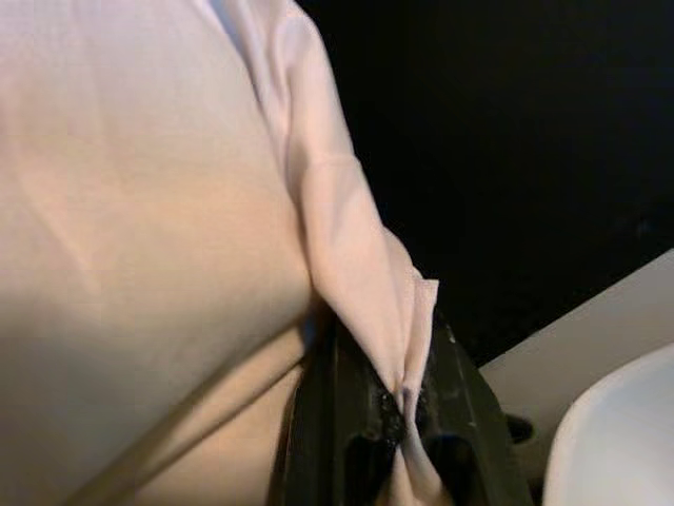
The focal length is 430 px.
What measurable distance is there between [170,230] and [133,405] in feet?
0.093

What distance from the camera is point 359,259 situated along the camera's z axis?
0.267 feet

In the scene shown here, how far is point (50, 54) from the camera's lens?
0.080 meters

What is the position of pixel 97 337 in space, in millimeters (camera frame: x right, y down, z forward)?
(-35, 13, 62)

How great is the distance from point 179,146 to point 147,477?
6.0 centimetres

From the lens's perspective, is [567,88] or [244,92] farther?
[567,88]

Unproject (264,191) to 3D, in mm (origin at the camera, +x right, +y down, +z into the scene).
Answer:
(-15, -12, 89)

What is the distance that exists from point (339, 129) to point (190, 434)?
3.17 inches

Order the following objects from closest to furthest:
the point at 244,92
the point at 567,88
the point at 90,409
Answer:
the point at 90,409, the point at 244,92, the point at 567,88

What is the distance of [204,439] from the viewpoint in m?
0.071

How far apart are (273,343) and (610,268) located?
352mm

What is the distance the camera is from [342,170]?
3.81 inches

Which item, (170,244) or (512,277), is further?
(512,277)

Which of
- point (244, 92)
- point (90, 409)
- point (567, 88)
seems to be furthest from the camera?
point (567, 88)

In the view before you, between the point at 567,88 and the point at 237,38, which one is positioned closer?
the point at 237,38

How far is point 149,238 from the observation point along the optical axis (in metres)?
0.069

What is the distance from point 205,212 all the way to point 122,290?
21 millimetres

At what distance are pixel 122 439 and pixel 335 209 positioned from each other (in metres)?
0.054

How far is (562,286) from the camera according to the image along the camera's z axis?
0.369 meters

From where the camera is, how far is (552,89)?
335mm

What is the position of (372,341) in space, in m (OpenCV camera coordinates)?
(0.006, 0.016, 0.074)

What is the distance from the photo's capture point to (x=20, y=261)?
0.061 meters

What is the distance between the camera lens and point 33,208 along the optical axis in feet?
0.216
